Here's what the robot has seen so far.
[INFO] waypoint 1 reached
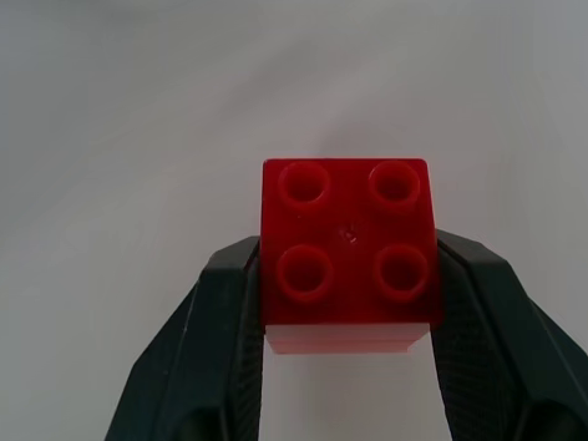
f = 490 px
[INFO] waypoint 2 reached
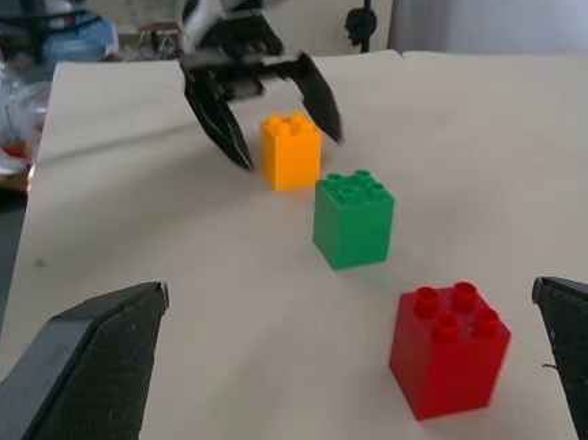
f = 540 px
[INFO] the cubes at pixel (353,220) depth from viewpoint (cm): 26.4
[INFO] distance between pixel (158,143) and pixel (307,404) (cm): 27.1
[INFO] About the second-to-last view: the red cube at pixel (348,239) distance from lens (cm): 8.5
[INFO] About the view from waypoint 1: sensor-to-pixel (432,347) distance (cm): 8.9
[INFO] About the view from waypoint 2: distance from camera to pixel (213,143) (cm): 41.7
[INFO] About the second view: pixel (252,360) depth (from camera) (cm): 22.2
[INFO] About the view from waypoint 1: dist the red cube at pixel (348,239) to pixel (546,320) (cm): 3.4
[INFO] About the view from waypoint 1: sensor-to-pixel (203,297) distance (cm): 7.0
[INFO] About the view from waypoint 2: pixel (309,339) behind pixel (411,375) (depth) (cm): 4.0
